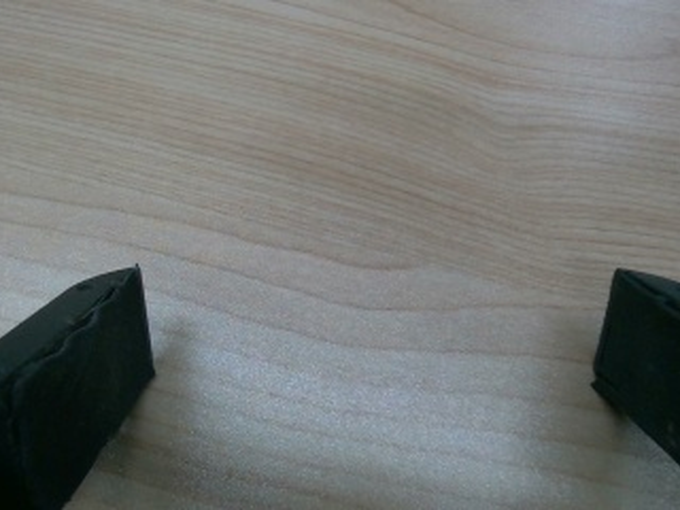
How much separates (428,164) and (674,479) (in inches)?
3.33

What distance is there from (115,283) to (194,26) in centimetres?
10.3

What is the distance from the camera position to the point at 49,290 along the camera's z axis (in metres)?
0.103

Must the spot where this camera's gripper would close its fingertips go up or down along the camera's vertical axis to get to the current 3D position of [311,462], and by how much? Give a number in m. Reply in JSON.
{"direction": "down", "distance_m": 0.032}

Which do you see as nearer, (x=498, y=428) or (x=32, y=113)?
(x=498, y=428)

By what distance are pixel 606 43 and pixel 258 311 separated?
134mm

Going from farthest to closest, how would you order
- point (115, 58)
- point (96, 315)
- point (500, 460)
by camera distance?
1. point (115, 58)
2. point (500, 460)
3. point (96, 315)

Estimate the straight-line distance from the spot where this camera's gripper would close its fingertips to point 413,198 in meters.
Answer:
0.026

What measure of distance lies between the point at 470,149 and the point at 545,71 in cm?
4.0

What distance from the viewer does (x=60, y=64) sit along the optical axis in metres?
0.136

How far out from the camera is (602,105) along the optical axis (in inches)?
5.22

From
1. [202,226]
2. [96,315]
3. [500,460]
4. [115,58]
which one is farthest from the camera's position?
[115,58]

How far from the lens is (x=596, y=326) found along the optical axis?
0.103 m

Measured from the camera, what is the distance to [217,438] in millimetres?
90

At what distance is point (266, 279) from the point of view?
0.106 m

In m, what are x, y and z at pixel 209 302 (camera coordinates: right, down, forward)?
(-0.029, 0.011, 0.103)

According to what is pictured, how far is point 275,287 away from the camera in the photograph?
0.345 ft

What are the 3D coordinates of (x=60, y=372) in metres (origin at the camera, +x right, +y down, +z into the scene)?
(-0.038, 0.016, 0.061)

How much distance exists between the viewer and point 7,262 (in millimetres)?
106

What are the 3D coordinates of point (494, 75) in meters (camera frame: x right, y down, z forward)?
(0.045, -0.053, 0.137)

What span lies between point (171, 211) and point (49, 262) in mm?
30

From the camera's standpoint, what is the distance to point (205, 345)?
9.9 centimetres

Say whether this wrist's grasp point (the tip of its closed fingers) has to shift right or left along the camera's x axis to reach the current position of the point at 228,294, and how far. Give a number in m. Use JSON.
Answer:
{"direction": "left", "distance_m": 0.032}

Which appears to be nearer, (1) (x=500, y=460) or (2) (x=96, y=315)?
(2) (x=96, y=315)

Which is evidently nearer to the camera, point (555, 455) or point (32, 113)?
point (555, 455)

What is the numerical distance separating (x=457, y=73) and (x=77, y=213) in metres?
0.112

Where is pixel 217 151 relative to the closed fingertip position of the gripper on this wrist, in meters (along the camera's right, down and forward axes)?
(-0.039, -0.036, 0.009)
